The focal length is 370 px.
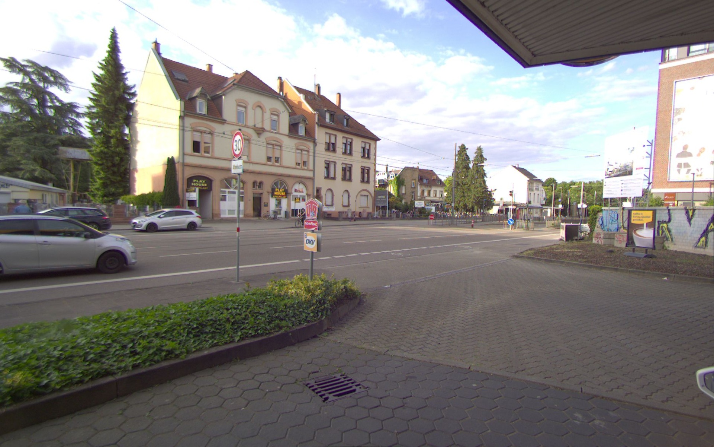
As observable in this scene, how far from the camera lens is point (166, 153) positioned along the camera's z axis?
3367 cm

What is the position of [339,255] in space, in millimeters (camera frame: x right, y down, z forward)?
(-747, 1036, 13466)

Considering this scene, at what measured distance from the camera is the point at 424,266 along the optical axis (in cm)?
1128

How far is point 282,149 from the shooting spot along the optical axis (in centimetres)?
4104

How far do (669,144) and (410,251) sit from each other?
3115 centimetres

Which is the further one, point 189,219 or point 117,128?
point 117,128

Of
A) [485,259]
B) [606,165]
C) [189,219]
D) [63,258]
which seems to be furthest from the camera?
[189,219]

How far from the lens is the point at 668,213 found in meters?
16.0

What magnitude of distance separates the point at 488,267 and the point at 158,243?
12657 millimetres

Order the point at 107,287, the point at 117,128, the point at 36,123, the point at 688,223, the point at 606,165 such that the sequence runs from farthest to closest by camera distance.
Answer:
the point at 36,123
the point at 117,128
the point at 606,165
the point at 688,223
the point at 107,287

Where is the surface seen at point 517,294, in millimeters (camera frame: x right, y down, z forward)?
(3167, 1314, 7376)

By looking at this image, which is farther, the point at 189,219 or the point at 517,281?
the point at 189,219

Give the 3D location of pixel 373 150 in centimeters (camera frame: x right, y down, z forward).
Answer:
(194, -1055, 5337)

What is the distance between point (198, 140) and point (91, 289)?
29.4 meters

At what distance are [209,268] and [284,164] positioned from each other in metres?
32.4

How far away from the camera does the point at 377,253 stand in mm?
14162

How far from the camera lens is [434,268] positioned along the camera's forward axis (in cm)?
1099

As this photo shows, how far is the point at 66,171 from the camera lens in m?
61.9

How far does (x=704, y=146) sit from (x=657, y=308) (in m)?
35.1

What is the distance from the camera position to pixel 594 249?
13.3m

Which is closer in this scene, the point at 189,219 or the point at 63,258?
the point at 63,258

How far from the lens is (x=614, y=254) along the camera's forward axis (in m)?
11.6

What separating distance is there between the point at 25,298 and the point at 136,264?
364cm
